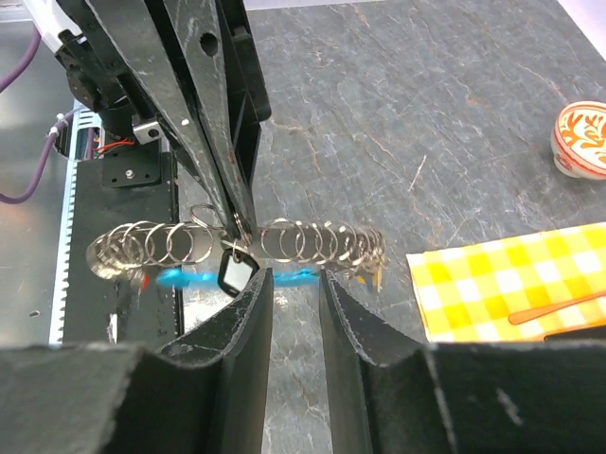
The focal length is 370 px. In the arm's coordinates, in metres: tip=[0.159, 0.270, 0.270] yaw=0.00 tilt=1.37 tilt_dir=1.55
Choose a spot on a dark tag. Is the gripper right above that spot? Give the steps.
Dark tag: pixel (239, 267)
Spot straight below the gripper: (284, 369)
Error right in the image ≈ -0.027 m
Error up in the image ≈ 0.018 m
Image right, in the arm's axes = (cos(yaw), sin(yaw)) = (cos(0.00), sin(0.00)) = (1.000, 0.000)
Image up, in the arm's axes = (-sin(yaw), cos(yaw)) = (0.000, 1.000)
Move = error right × image right + error up × image up = -0.027 × (1.000, 0.000) + 0.018 × (0.000, 1.000) = (-0.027, 0.018) m
New position = tip + move = (0.159, 0.270) + (-0.027, 0.018) = (0.132, 0.288) m
Distance to move = √((-0.027)² + 0.018²) = 0.032 m
Lined up (within 0.02 m)? 0.032 ≥ 0.02, so no
